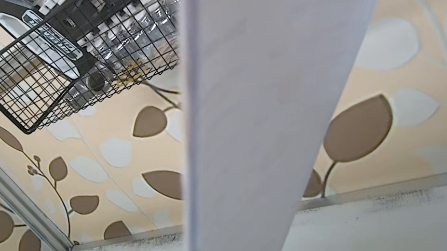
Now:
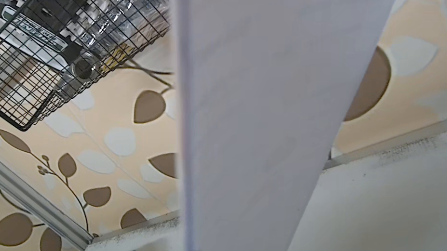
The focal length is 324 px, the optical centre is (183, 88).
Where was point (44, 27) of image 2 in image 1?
[65, 36]
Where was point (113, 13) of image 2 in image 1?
[134, 32]
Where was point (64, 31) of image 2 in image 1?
[82, 40]
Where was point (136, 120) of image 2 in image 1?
[135, 134]
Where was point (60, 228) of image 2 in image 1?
[41, 231]
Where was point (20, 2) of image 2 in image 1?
[44, 9]
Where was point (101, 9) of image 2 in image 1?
[124, 26]
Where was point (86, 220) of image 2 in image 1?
[68, 226]
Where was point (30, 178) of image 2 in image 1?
[17, 177]
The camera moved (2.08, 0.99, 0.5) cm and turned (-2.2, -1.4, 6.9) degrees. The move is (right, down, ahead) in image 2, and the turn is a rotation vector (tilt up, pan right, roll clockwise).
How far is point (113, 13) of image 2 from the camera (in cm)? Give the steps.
In image 1: (134, 32)
Lens distortion: small, but non-square pixels can throw off triangulation
Depth by eye ≈ 29.7 cm
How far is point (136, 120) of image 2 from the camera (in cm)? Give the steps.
In image 1: (135, 134)
Lens distortion: small
Without the rotation = (135, 134) rotated by (2.2, 1.4, -6.9) degrees = (148, 126)
Disparity in x = 148 - 136 = 12 px
Pixels from centre = 148 - 183 = -35 px
Depth = (focal length * move right - pixels from centre * move ahead) / disparity = (324 * 2.08 - (-35) * 0.5) / 12 = (673.92 - (-17.5)) / 12 = 691.42 / 12 = 57.6 cm
